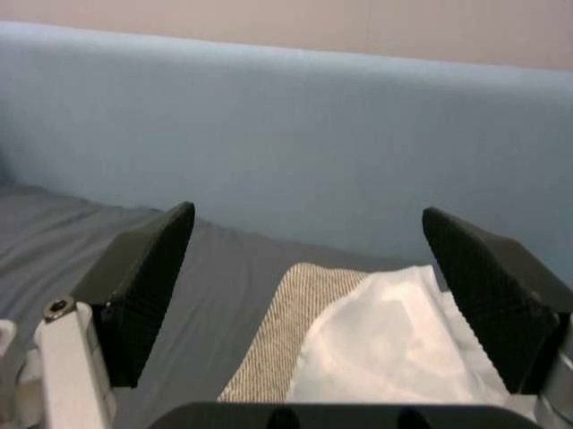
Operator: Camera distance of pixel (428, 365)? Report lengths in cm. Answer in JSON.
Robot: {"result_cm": 32.7}
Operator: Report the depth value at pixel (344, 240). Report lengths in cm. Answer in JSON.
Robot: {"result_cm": 76.0}
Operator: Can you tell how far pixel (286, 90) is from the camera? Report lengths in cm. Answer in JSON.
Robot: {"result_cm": 71.6}
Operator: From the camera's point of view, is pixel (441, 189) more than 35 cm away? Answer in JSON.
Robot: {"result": true}
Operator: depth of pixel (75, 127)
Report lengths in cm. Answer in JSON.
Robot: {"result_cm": 81.2}
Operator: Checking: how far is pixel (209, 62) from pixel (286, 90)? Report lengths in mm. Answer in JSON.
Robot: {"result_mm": 204}
